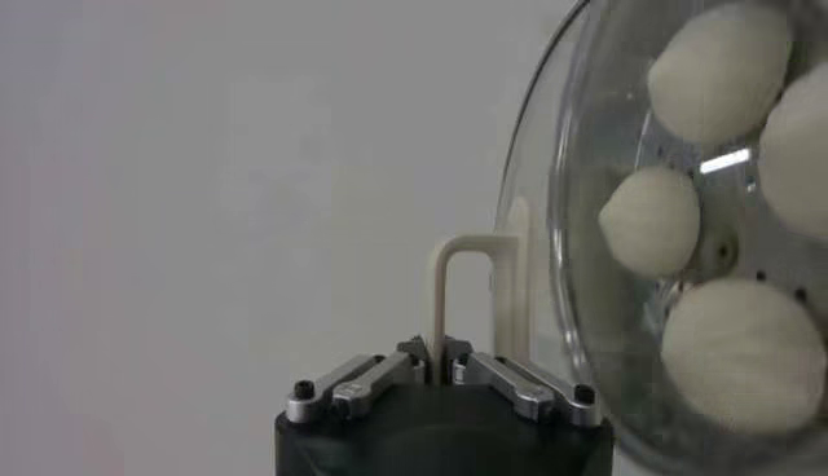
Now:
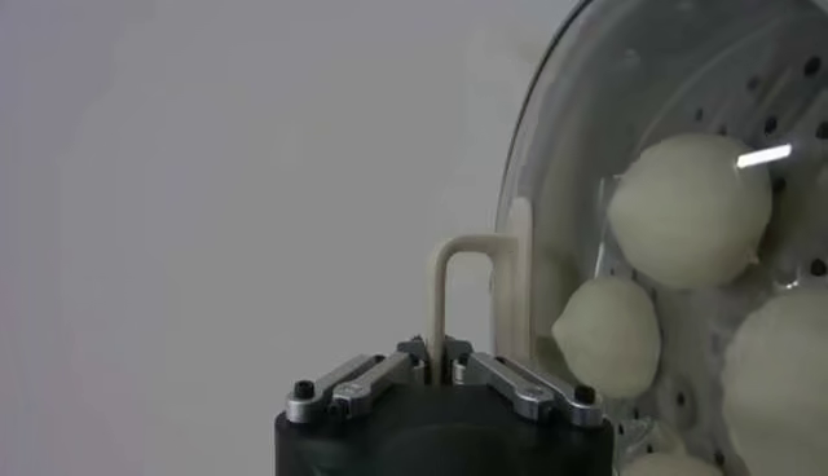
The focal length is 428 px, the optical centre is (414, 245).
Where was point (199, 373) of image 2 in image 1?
[258, 323]
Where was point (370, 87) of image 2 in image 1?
[413, 67]
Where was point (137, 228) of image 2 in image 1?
[203, 193]
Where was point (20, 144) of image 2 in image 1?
[104, 122]
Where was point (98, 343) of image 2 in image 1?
[166, 296]
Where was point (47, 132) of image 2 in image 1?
[127, 111]
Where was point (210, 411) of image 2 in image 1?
[267, 358]
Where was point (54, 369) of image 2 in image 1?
[127, 320]
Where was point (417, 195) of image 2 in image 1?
[458, 161]
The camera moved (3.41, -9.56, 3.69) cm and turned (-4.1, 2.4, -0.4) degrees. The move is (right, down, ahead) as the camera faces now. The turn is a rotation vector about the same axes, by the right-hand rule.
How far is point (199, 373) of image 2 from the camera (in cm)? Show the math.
In image 1: (258, 323)
Lens distortion: small
Corrected for the turn = (258, 323) rotated by (4.1, -2.4, 0.4) degrees = (239, 292)
Disparity in y = 292 - 373 = -81 px
Pixels from centre = 292 - 245 = 47 px
Depth = (focal length * move down - pixels from centre * move ahead) / disparity = (428 * (-9.56) - 47 * 3.69) / (-81) = (-4091.68 - 173.43) / (-81) = -4265.11 / (-81) = 52.7 cm
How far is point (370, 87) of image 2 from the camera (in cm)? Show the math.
In image 1: (413, 67)
Lens distortion: small
Corrected for the turn = (413, 67) rotated by (4.1, -2.4, 0.4) degrees = (396, 30)
Disparity in y = 30 - 87 = -57 px
Pixels from centre = 30 - 245 = -215 px
Depth = (focal length * move down - pixels from centre * move ahead) / disparity = (428 * (-9.56) - (-215) * 3.69) / (-57) = (-4091.68 - (-793.35)) / (-57) = -3298.33 / (-57) = 57.9 cm
